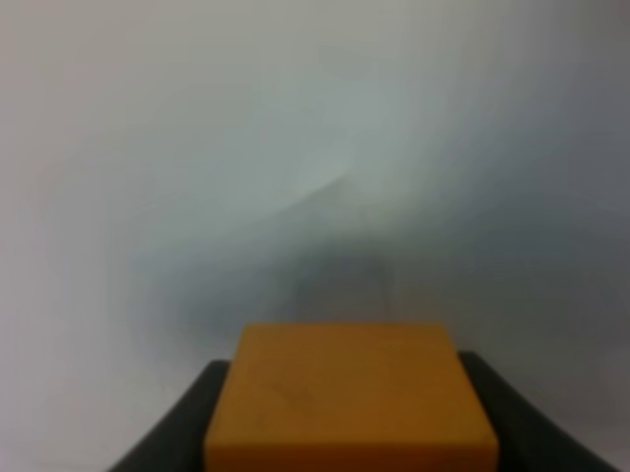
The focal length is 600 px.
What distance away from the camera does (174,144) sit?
143 mm

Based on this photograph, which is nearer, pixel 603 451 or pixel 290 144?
pixel 603 451

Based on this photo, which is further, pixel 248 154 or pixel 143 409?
pixel 248 154

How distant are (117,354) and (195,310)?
26mm

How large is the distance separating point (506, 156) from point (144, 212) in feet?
0.28

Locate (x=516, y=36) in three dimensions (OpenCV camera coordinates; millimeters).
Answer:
(40, -40, 122)

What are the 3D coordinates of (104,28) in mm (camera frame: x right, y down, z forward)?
(-49, -49, 141)

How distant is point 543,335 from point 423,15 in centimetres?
7.3

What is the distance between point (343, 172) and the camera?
0.14 metres

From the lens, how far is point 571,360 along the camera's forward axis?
13.2cm

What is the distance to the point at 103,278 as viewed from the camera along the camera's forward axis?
15.4 centimetres

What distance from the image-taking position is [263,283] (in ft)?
0.47

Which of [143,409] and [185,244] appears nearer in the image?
[143,409]

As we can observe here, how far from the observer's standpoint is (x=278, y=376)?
0.10 m

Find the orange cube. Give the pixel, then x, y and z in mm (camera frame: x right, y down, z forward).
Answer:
[350,393], at (6, 26, 99)

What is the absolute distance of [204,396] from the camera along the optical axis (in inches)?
4.18

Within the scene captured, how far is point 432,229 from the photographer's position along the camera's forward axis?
5.24 inches

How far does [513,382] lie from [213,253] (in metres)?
0.08
